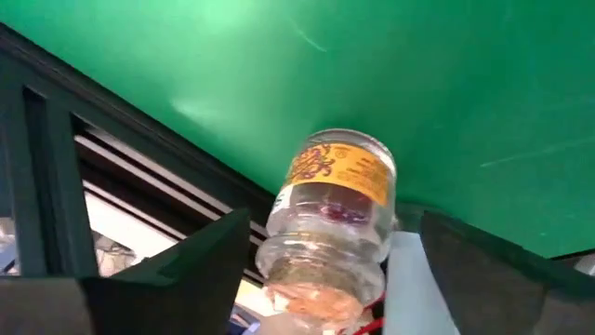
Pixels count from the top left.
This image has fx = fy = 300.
- offset to the yellow label near column 339, row 164, gripper frame: Right: 0.2 cm; up: 2.5 cm; back: 0.7 cm
